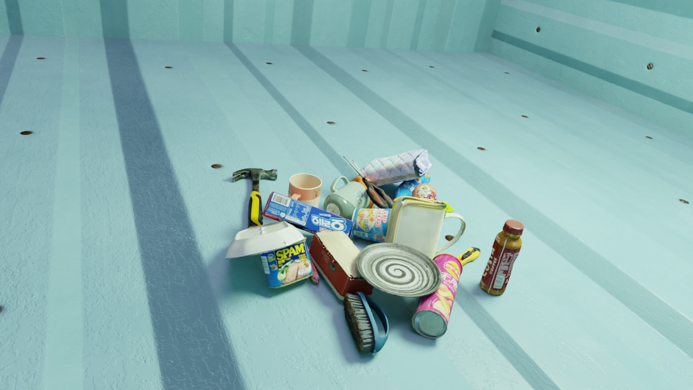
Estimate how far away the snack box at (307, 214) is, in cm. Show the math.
Edge pixels: (265, 203), (351, 233)
Physical size ≈ 21.3 cm
Apparent size = √((351 − 265)² + (233 − 203)²) = 91 px
Focal length ≈ 500 px
Distance from the camera = focal length × physical size ÷ apparent size = 500 × 21.3 ÷ 91 = 117.0 cm
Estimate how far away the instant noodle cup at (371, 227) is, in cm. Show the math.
Edge pixels: (351, 220), (389, 220)
Physical size ≈ 9.3 cm
Apparent size = 389 − 351 = 38 px
Distance from the camera = focal length × physical size ÷ apparent size = 500 × 9.3 ÷ 38 = 122.4 cm
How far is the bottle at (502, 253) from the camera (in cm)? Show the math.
Edge pixels: (515, 220), (490, 294)
Physical size ≈ 17.3 cm
Apparent size = √((515 − 490)² + (294 − 220)²) = 78 px
Distance from the camera = focal length × physical size ÷ apparent size = 500 × 17.3 ÷ 78 = 110.9 cm
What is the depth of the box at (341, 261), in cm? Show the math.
Edge pixels: (317, 232), (342, 300)
Physical size ≈ 15.6 cm
Apparent size = √((342 − 317)² + (300 − 232)²) = 72 px
Distance from the camera = focal length × physical size ÷ apparent size = 500 × 15.6 ÷ 72 = 108.3 cm
